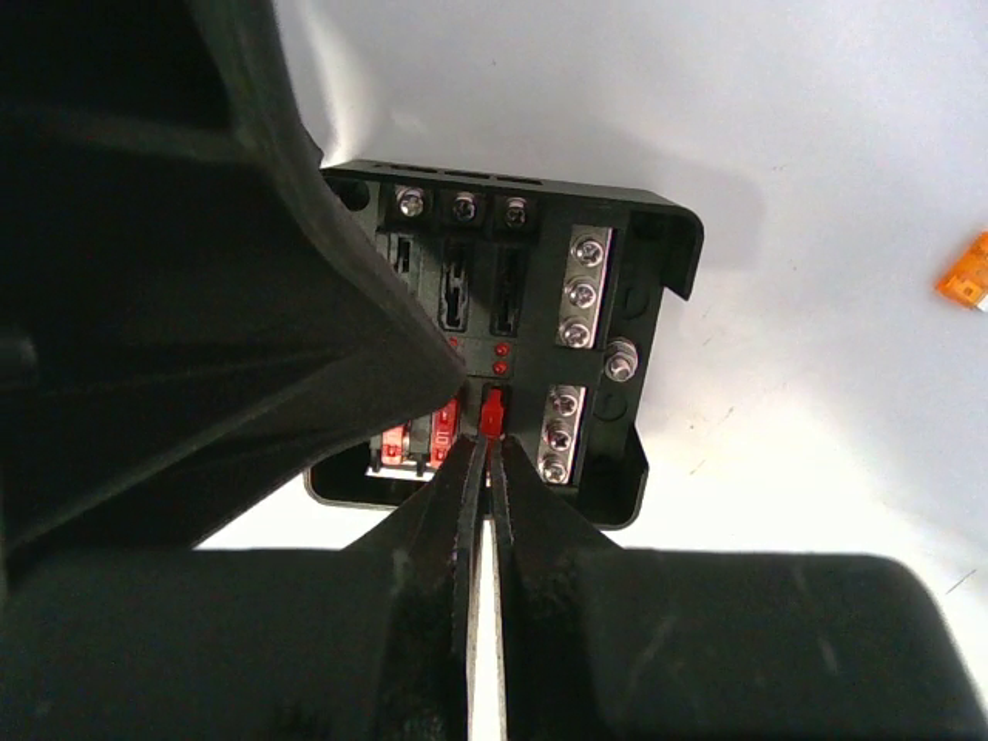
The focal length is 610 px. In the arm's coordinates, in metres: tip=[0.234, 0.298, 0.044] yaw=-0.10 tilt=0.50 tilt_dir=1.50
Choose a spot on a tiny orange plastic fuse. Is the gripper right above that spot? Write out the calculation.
Tiny orange plastic fuse: pixel (965, 281)
Going straight down, the gripper lands at: (483, 381)
Gap right in the picture ≈ 0.138 m
Gap up in the picture ≈ 0.033 m
Picture right, in the arm's axes = (cos(yaw), sin(yaw)) = (cos(-0.10), sin(-0.10)) = (0.995, -0.100)
Picture up, in the arm's axes = (-sin(yaw), cos(yaw)) = (0.100, 0.995)
Move = gap right · picture right + gap up · picture up = 0.138 · (0.995, -0.100) + 0.033 · (0.100, 0.995) = (0.141, 0.019) m
Goal = tip + move = (0.234, 0.298) + (0.141, 0.019) = (0.375, 0.317) m
Length of the move = √(0.141² + 0.019²) = 0.142 m
Lined up (within 0.02 m)? 0.142 ≥ 0.02, so no
